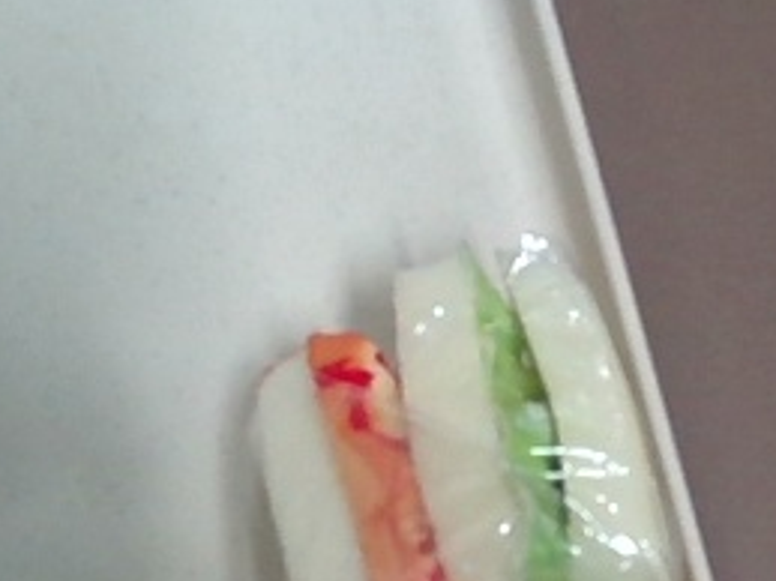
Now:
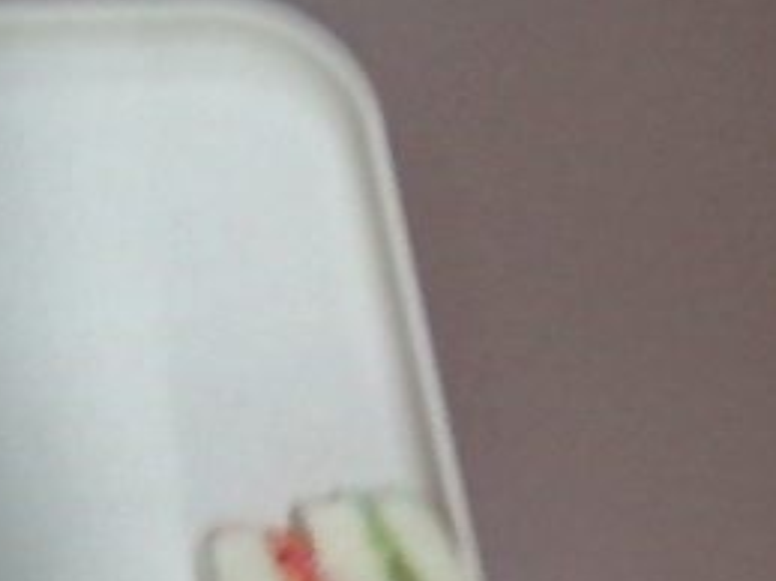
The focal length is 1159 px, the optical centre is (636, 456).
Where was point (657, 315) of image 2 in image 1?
out of view
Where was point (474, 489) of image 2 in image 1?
[605, 193]
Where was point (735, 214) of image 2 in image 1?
out of view
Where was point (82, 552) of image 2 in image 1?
[97, 271]
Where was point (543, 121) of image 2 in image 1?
out of view
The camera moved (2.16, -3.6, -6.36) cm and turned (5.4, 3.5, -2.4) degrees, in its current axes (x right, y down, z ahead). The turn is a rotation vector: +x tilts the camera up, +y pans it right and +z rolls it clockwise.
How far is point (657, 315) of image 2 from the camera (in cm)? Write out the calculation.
Same point in image 1: out of view, so can't triangulate
Depth ≈ 30.1 cm
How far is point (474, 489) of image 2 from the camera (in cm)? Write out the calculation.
Same point in image 1: (605, 193)
Lens distortion: small
With the camera's turn undone = (605, 193) rotated by (-5.4, -3.5, 2.4) degrees = (544, 303)
Parallax in y = 303 − 489 = -186 px
Pixels from centre = 303 − 456 = -153 px
Depth = (focal length × move down − pixels from centre × move ahead) ÷ parallax = (1159 × (-3.6) − (-153) × (-6.36)) ÷ (-186) = (-4172.4 − 973.08) ÷ (-186) = -5145.48 ÷ (-186) = 27.7 cm
